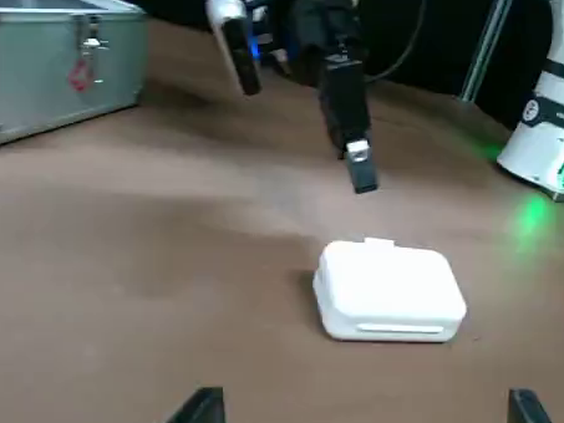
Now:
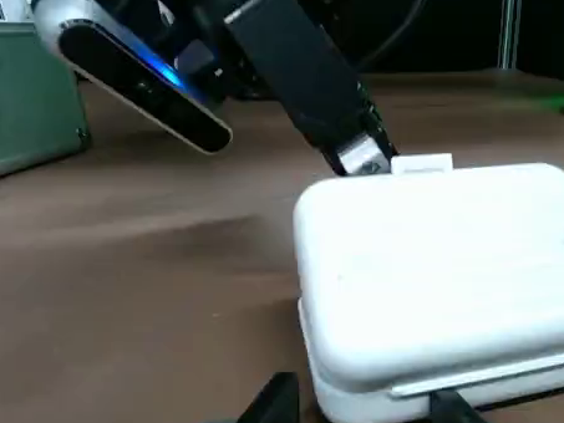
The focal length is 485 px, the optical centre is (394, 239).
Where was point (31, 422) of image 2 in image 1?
[188, 299]
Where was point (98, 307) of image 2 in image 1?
[197, 246]
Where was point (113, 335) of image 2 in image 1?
[211, 265]
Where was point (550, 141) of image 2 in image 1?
[474, 190]
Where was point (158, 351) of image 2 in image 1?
[238, 279]
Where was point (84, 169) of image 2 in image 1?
[142, 128]
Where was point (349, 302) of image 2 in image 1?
[351, 281]
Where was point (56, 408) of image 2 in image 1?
[197, 296]
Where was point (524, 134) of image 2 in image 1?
[458, 180]
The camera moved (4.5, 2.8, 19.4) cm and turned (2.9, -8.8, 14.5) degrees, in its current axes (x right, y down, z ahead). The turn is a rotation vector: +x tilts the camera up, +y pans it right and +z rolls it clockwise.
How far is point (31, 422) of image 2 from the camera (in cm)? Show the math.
In image 1: (188, 299)
Lens distortion: small
With the camera's turn undone = (188, 299) rotated by (-2.9, 8.8, -14.5) degrees = (292, 359)
Disparity in x = 292 - 31 = 261 px
Pixels from centre = 292 - 394 = -102 px
Depth = (focal length * move right - pixels from centre * move ahead) / disparity = (485 * 4.5 - (-102) * 19.4) / 261 = (2182.5 - (-1978.8)) / 261 = 4161.3 / 261 = 15.9 cm
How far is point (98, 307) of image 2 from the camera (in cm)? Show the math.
In image 1: (197, 246)
Lens distortion: small
With the camera's turn undone = (197, 246) rotated by (-2.9, 8.8, -14.5) degrees = (288, 307)
Disparity in x = 288 - 98 = 190 px
Pixels from centre = 288 - 394 = -106 px
Depth = (focal length * move right - pixels from centre * move ahead) / disparity = (485 * 4.5 - (-106) * 19.4) / 190 = (2182.5 - (-2056.4)) / 190 = 4238.9 / 190 = 22.3 cm
